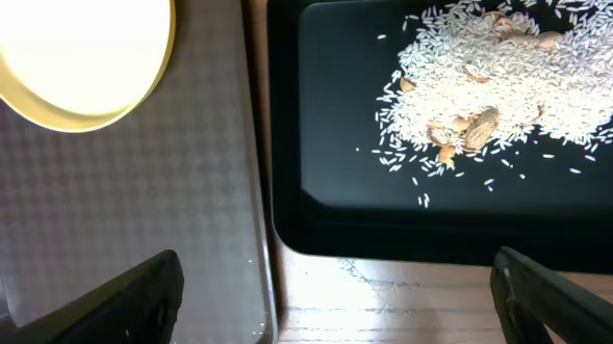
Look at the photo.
The black tray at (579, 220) lies to the gripper's right.
Along the tool axis, the black tray sits beyond the tool tip by 0.123 m.
